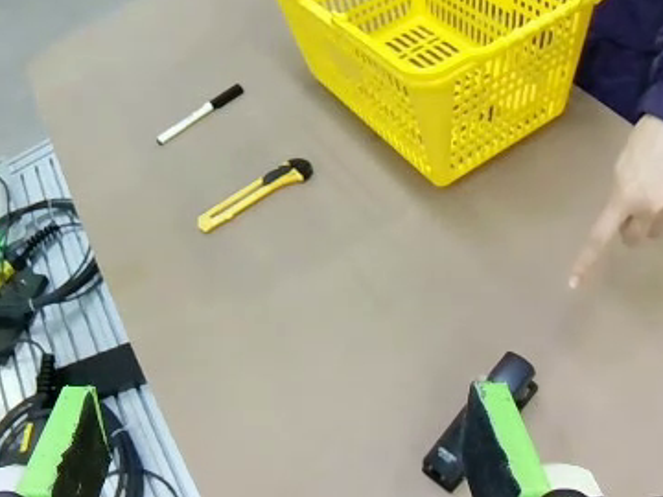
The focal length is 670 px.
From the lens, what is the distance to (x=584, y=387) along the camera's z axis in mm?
533

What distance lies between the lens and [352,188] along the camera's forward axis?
29.29 inches

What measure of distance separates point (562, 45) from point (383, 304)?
30.4 cm

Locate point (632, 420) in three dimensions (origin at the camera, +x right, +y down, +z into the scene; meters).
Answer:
(0.247, 0.142, 0.502)

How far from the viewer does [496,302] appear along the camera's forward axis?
0.608m

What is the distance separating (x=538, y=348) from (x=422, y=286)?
13.1 cm

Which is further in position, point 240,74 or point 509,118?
point 240,74

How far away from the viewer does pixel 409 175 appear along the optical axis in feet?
2.399

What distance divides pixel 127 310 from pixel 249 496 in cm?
27.8

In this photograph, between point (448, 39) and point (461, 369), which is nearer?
point (461, 369)

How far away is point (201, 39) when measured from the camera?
103.1 cm

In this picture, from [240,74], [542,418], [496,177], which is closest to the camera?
[542,418]

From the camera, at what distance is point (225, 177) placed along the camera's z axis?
0.822 metres

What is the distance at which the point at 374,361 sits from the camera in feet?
2.011

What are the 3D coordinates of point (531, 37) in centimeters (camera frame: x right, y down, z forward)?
(18.3, -18.6, 56.9)

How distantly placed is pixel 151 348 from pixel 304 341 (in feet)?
0.566

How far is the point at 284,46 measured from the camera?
94.4 centimetres

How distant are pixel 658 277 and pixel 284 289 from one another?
0.369 metres

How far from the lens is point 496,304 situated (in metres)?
0.606

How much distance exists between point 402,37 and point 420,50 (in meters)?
0.043

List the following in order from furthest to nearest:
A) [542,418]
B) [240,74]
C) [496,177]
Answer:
[240,74]
[496,177]
[542,418]

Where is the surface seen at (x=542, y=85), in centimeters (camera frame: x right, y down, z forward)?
(21.4, -15.9, 64.0)
